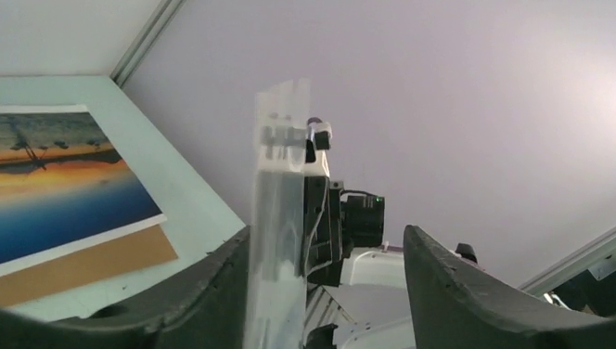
1. What is the distance between the camera and the spot at pixel (545,109)?
78.0 cm
2. What is the distance between the camera and the spot at pixel (345,96)?
89.2 cm
3. What is the distance between the camera and the spot at pixel (544,280)?
85.4 cm
4. What is the distance between the camera and the spot at pixel (171,281)?
9.2 cm
5. What is the distance between the camera and the spot at pixel (560,17)?
73.4 cm
6. What is the distance between the camera and the spot at pixel (383,56)?
84.8 cm
7. Tell me the distance from the viewpoint to the spot at pixel (550,251).
84.2 cm
8. If you stretched a string from the spot at pixel (550,251) straight to the spot at pixel (383,56), how long would it be?
56.9 cm
